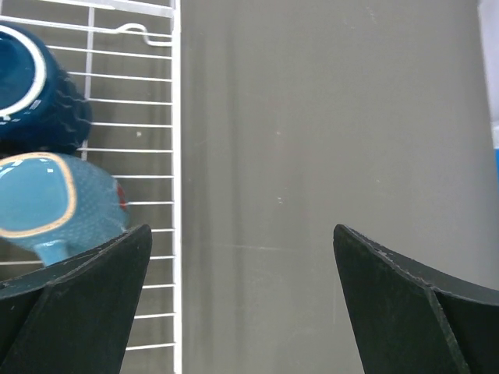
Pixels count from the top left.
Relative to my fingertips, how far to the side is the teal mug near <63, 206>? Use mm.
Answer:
left: 109 millimetres
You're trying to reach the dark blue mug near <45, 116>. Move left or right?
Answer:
left
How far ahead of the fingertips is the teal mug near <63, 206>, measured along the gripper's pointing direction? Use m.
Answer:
0.030 metres
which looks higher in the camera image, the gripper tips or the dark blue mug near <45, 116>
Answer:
the dark blue mug near <45, 116>
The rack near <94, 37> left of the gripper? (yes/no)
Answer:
yes
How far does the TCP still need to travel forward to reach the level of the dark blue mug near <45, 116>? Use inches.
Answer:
4.1 inches
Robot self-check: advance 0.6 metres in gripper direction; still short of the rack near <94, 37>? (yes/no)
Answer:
no
